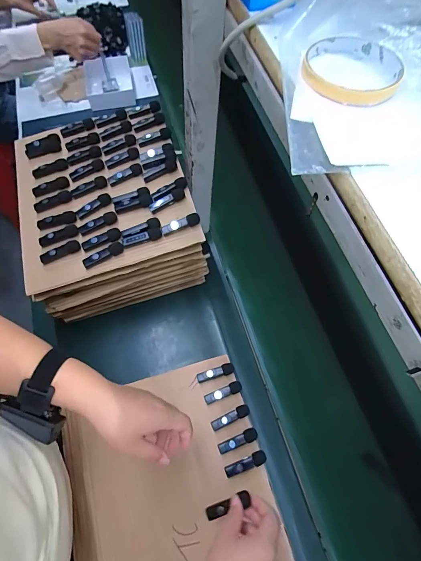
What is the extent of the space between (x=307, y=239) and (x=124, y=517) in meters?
0.605

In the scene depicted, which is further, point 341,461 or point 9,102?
point 9,102

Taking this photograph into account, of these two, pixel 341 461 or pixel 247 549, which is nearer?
pixel 247 549

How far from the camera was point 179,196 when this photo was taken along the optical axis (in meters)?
0.543

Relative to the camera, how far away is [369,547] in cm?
55.6

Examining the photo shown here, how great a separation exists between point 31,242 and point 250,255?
17.71 inches

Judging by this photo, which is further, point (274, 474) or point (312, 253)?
point (312, 253)

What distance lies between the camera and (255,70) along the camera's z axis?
317 mm

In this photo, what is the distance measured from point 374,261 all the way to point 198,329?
18.15 inches

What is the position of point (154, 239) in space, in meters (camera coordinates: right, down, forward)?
(-0.091, -0.068, 0.521)

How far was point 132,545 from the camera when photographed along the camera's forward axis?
45.2cm

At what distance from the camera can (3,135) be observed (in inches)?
45.17

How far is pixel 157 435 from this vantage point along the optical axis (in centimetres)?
42.9

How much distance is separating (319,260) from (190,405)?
418mm

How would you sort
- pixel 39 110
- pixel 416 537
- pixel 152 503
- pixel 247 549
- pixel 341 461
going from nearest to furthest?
pixel 247 549
pixel 152 503
pixel 416 537
pixel 341 461
pixel 39 110

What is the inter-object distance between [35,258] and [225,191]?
37.6 centimetres

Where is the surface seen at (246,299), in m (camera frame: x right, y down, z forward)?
(0.090, 0.049, 0.794)

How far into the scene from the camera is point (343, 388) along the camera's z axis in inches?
28.36

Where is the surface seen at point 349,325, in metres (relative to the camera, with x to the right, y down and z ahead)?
(0.313, 0.102, 0.716)

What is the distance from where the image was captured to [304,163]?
22.9 centimetres

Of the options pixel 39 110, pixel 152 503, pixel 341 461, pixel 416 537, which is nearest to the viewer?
pixel 152 503

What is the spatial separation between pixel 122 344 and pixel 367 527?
56.4cm

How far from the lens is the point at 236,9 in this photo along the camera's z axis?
31.9cm
